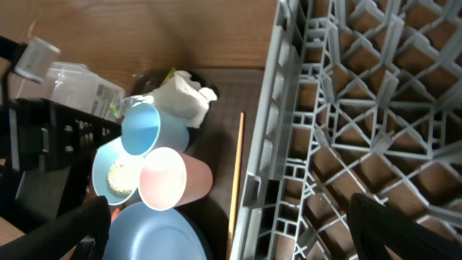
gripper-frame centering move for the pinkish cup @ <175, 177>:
Left: 7.1 cm, down: 11.5 cm
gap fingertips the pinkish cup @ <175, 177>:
22.6 cm
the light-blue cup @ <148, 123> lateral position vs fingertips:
Left: 12.3 cm
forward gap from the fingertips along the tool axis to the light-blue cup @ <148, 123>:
25.3 cm
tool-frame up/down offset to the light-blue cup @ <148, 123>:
Down: 6.8 cm
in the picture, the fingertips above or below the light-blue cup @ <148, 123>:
Below
